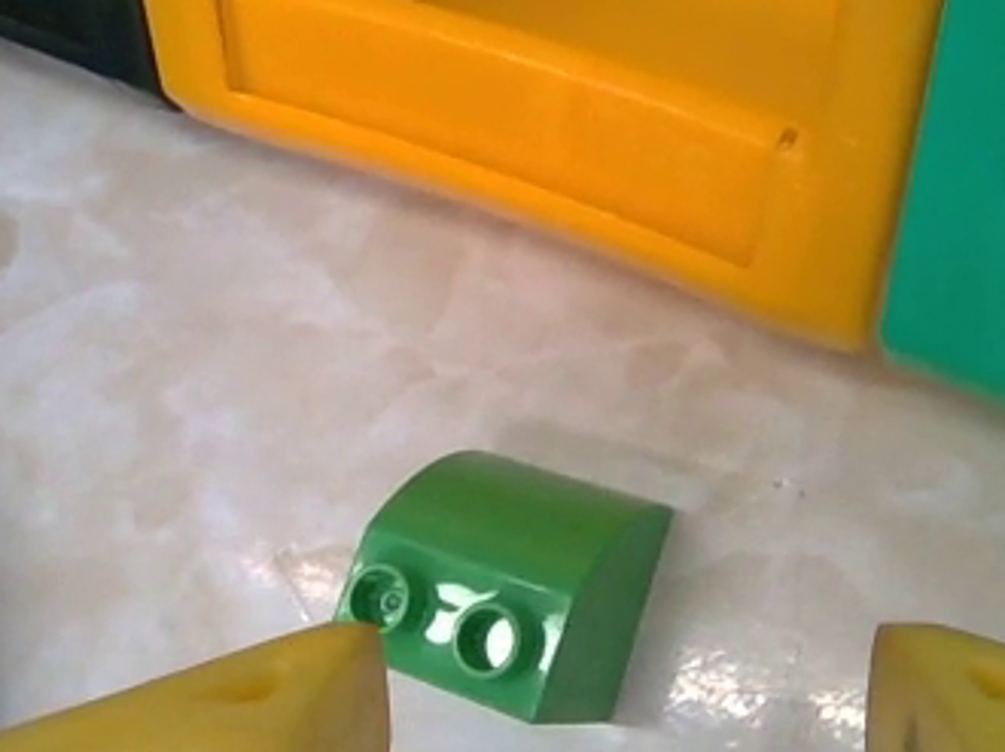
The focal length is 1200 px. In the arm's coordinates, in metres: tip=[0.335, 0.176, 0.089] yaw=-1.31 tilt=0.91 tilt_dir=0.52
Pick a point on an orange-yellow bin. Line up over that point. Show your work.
Orange-yellow bin: at (638, 35)
Spot straight below the gripper: (810, 718)
Error right in the image ≈ -0.020 m
Error up in the image ≈ 0.109 m
Image right, in the arm's axes = (cos(yaw), sin(yaw)) = (cos(-1.31), sin(-1.31)) = (0.258, -0.966)
Image up, in the arm's axes = (-sin(yaw), cos(yaw)) = (0.966, 0.258)
Move = error right × image right + error up × image up = -0.020 × (0.258, -0.966) + 0.109 × (0.966, 0.258) = (0.100, 0.047) m
Target = tip + move = (0.335, 0.176) + (0.100, 0.047) = (0.435, 0.223) m
Length of the move = √(0.100² + 0.047²) = 0.110 m
Lined up before moving (within 0.02 m)? 0.110 ≥ 0.02, so no
